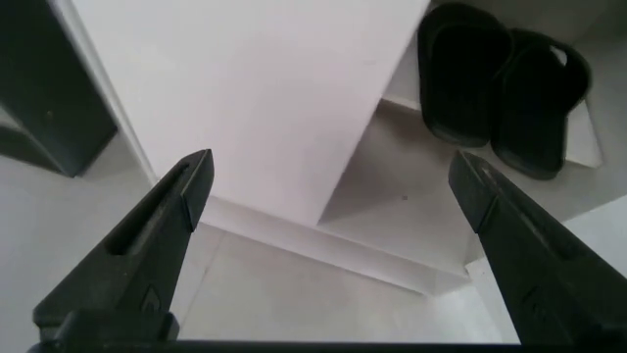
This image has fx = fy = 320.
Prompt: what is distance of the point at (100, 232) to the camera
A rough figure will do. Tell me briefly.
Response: It's about 0.66 m away.

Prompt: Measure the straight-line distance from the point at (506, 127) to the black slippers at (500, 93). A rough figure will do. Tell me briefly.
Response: Approximately 0.05 m.

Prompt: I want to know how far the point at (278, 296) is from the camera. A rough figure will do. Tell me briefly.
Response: That's 0.65 m.

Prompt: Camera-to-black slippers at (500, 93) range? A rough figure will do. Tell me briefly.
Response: Depth: 0.37 m.

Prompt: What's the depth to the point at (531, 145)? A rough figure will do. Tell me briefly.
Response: That's 0.35 m.

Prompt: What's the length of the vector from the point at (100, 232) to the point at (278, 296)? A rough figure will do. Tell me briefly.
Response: About 0.39 m, straight-line.

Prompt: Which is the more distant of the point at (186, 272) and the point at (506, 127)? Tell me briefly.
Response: It would be the point at (186, 272).

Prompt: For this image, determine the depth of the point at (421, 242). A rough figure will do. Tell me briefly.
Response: Around 0.57 m.

